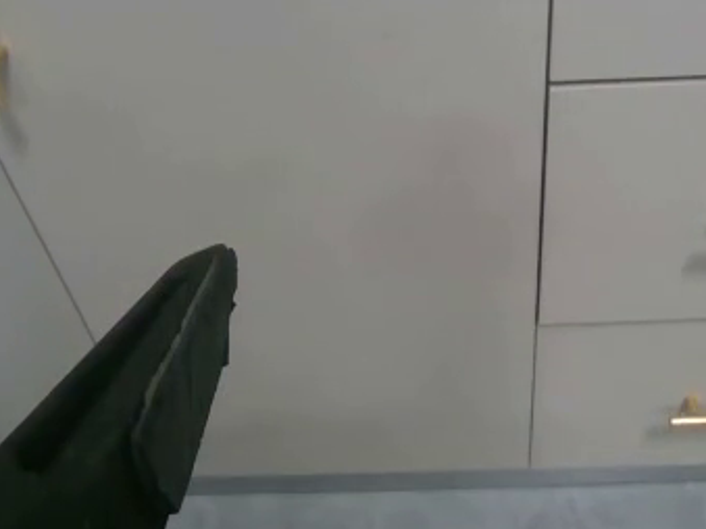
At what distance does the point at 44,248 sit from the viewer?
0.530 m

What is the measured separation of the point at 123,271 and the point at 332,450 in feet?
0.864

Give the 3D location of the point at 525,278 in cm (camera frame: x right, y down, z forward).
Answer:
(13.0, 1.0, 49.5)

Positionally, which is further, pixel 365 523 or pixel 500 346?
pixel 365 523

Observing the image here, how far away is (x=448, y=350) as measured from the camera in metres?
0.552

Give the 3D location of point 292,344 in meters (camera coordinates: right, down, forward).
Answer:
(-0.046, 0.065, 0.566)

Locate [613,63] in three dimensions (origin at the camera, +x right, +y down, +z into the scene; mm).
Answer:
(156, -121, 391)

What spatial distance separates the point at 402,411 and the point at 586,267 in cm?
21.8

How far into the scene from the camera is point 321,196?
0.473 m

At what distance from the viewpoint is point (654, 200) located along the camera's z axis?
1.455ft

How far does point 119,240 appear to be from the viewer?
517 mm

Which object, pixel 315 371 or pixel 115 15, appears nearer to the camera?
pixel 115 15

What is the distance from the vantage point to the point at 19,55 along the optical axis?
1.431 feet

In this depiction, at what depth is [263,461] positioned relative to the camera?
0.688 m

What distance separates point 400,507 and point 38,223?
486 millimetres

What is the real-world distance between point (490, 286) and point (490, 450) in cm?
21.3

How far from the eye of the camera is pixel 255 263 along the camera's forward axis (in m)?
0.515

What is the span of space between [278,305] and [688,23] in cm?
34.6

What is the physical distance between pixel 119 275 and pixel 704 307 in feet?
1.473

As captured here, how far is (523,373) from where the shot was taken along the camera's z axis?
0.559 metres
